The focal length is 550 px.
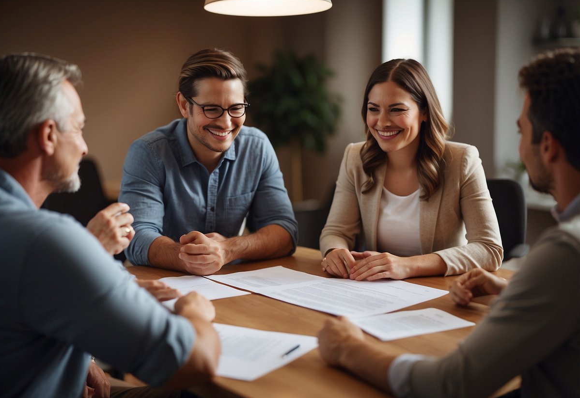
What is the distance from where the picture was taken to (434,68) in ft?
16.6

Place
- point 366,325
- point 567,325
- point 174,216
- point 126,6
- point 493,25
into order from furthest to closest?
point 126,6, point 493,25, point 174,216, point 366,325, point 567,325

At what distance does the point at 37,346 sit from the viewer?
1028 mm

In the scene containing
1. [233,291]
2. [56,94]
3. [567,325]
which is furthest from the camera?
[233,291]

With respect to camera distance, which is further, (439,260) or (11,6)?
(11,6)

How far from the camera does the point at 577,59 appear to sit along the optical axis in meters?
1.00

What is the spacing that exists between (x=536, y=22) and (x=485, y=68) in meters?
0.57

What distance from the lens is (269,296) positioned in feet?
5.13

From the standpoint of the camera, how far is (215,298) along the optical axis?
1546 millimetres

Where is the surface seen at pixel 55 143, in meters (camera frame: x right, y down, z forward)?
(-0.47, -0.11, 1.11)

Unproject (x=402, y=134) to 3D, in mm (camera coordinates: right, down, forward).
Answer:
(416, -239, 2044)

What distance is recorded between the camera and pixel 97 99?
5172mm

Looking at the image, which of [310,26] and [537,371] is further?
[310,26]

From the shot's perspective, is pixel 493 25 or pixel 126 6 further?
pixel 126 6

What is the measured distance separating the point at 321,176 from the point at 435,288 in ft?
14.1

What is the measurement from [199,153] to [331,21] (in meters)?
3.72

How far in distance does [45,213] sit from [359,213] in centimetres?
141

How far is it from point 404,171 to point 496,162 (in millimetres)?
2554

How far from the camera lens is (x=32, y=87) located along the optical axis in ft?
3.49

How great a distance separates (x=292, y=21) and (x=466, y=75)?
2.19 metres

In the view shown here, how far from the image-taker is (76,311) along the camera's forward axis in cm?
96

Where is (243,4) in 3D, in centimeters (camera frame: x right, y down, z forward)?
(-16, -69, 196)

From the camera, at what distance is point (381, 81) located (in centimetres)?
205
